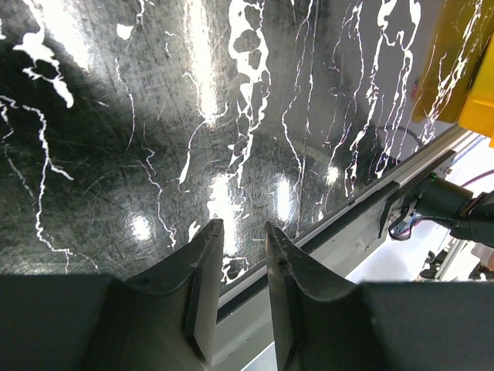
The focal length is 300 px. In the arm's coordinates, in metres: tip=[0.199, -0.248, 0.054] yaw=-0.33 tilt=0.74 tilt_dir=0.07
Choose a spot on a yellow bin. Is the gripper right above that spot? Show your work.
Yellow bin: pixel (477, 114)
Spot straight below the gripper: (195, 187)
Offset right in the picture ≈ 0.437 m
Offset up in the picture ≈ -0.045 m (as if seen from straight overhead; perspective puts the point's pixel above the landing spot)
Picture right, in the arm's axes = (cos(yaw), sin(yaw)) = (cos(-0.33), sin(-0.33)) = (0.946, -0.324)
Picture up, in the arm's axes = (-sin(yaw), cos(yaw)) = (0.324, 0.946)
Move = offset right · picture right + offset up · picture up = 0.437 · (0.946, -0.324) + (-0.045) · (0.324, 0.946) = (0.399, -0.184) m
Target = tip + move = (0.199, -0.248) + (0.399, -0.184) = (0.598, -0.432) m
Distance to move = √(0.399² + (-0.184)²) = 0.439 m
Lined up (within 0.02 m)? 0.439 ≥ 0.02, so no
